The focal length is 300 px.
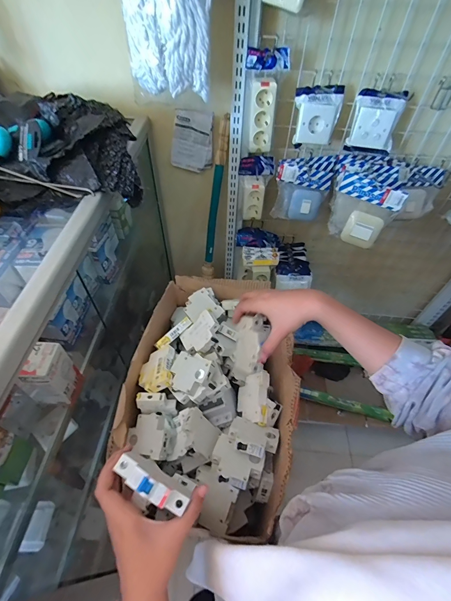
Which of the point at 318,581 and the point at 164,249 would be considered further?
the point at 164,249

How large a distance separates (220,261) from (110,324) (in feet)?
1.544

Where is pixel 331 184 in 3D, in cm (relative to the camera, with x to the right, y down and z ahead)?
(29.3, -32.0, 83.4)

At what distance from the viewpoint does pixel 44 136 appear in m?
0.625

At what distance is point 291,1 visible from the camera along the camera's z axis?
0.589 meters

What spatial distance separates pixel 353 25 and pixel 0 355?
938 millimetres

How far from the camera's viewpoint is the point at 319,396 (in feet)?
4.260

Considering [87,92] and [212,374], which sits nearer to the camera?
[212,374]

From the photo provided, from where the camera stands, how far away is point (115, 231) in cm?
82.1

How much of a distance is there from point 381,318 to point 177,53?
1375 millimetres

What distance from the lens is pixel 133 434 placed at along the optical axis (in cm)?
51.4

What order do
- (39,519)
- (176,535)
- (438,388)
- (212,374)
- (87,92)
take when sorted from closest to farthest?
(176,535), (438,388), (212,374), (39,519), (87,92)

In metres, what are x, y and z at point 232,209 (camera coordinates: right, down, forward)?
(0.023, -0.296, 0.980)

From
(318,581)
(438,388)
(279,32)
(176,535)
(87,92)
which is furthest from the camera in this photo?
(87,92)

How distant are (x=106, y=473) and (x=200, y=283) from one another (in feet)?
1.441

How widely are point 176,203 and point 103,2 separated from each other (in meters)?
0.501

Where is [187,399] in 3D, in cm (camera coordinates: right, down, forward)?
(-6.7, 17.1, 52.2)

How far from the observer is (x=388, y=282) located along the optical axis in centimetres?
133.9

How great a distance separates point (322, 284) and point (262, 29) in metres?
0.915

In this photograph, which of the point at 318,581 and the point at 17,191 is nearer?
the point at 318,581

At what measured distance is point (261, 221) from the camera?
1.044 metres

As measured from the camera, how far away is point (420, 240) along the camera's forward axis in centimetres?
113.3

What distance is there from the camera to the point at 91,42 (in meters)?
0.731
